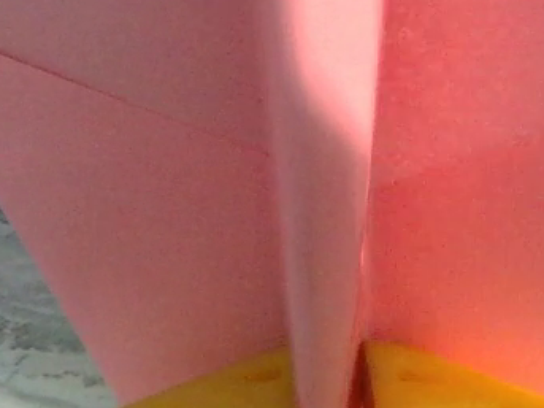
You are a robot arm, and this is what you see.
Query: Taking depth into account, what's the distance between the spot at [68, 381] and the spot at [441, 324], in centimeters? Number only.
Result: 5.5
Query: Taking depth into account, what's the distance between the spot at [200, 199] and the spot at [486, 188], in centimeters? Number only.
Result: 3.7
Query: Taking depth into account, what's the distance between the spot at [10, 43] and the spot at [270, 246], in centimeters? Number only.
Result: 4.2
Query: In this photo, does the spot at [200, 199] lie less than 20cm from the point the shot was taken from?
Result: yes
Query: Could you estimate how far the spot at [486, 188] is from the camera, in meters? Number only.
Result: 0.075
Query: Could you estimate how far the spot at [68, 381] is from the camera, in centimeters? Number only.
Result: 9.7
